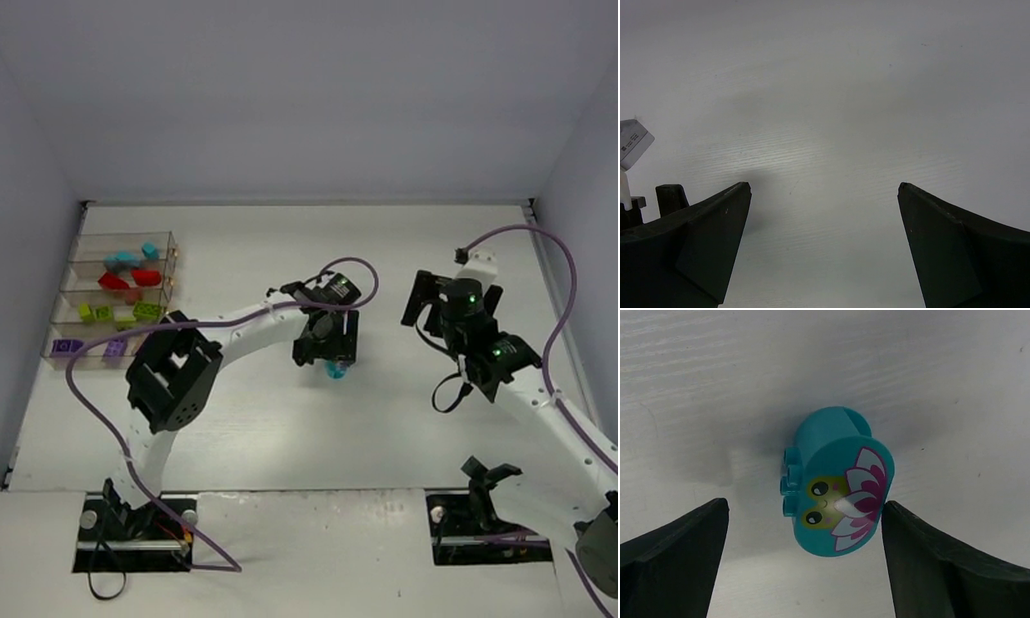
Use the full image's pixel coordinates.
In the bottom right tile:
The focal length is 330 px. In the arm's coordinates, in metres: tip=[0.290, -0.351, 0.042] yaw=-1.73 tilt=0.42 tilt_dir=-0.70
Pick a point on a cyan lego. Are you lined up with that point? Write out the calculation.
Cyan lego: pixel (834, 483)
Where the gripper would land: (802, 506)
Offset right in the image ~ 0.010 m
Offset up in the image ~ 0.021 m
Image right, in the arm's axes = (cos(yaw), sin(yaw)) = (cos(-1.73), sin(-1.73)) = (-0.159, -0.987)
Image up, in the arm's axes = (-sin(yaw), cos(yaw)) = (0.987, -0.159)
Move = offset right * image right + offset up * image up = 0.010 * (-0.159, -0.987) + 0.021 * (0.987, -0.159) = (0.019, -0.013) m
Target = tip + move = (0.290, -0.351) + (0.019, -0.013) = (0.309, -0.364) m
Distance to move = sqrt(0.019**2 + (-0.013)**2) = 0.023 m
Lined up (within 0.02 m)? 0.023 >= 0.02, so no
